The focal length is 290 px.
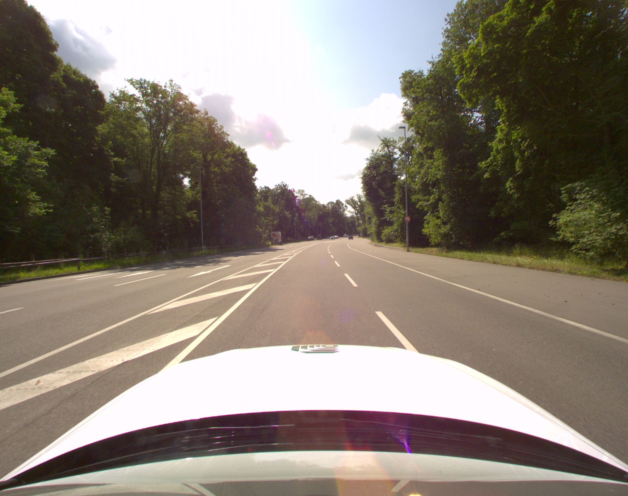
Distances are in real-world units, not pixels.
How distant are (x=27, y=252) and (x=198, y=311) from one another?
19.5m

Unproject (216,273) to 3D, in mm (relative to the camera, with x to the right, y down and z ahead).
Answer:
(-4243, 1072, 12416)

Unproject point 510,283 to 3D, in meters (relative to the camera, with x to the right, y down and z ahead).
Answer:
(6.01, 1.05, 8.87)

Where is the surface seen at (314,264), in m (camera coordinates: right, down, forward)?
(0.01, 0.87, 15.81)

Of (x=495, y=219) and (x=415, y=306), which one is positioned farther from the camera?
(x=495, y=219)

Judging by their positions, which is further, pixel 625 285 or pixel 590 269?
pixel 590 269

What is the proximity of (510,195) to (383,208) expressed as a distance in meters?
30.4

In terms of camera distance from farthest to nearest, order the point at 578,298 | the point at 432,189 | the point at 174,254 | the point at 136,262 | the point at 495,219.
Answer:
the point at 432,189 → the point at 495,219 → the point at 174,254 → the point at 136,262 → the point at 578,298

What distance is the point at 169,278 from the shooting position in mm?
11054

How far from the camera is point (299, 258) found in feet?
67.5

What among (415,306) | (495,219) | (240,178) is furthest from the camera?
(240,178)

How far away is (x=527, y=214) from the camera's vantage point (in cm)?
2283

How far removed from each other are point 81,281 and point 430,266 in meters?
14.8

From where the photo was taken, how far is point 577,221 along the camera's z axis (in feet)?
34.6

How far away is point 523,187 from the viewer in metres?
16.4

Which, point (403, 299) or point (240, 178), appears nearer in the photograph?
point (403, 299)

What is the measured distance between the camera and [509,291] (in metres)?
7.68

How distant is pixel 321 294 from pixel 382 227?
45.8 meters

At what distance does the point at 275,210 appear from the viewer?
63.3 meters

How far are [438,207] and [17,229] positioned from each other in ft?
95.7

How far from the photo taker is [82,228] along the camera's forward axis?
2044 centimetres

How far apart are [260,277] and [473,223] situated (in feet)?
69.4

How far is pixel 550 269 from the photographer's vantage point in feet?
38.2
